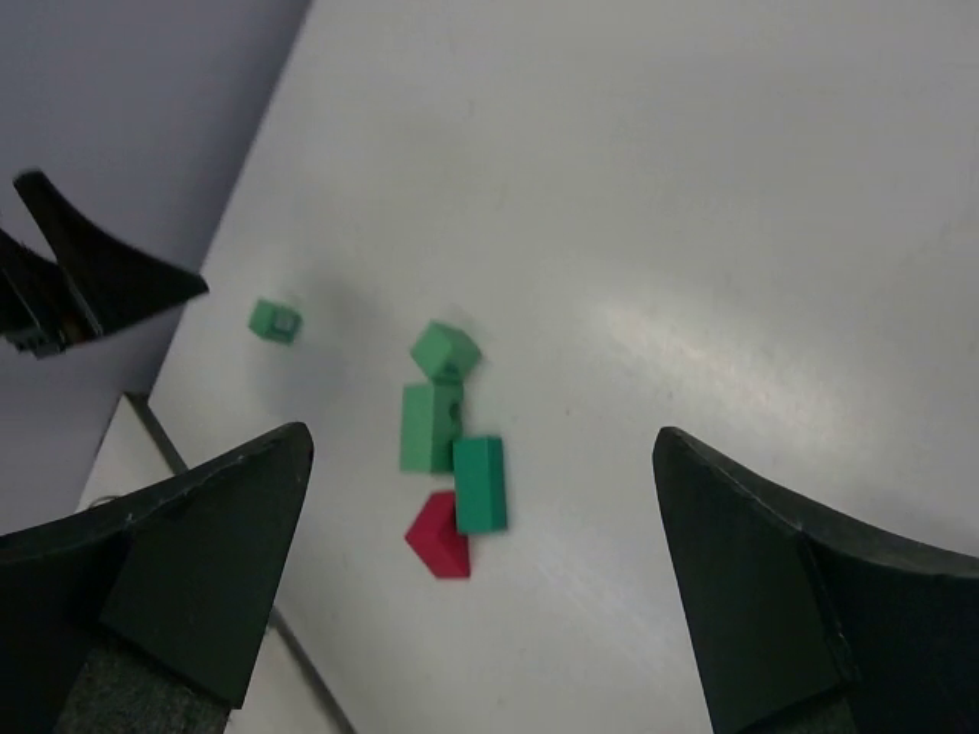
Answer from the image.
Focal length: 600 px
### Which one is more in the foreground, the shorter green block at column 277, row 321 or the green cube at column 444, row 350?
The green cube.

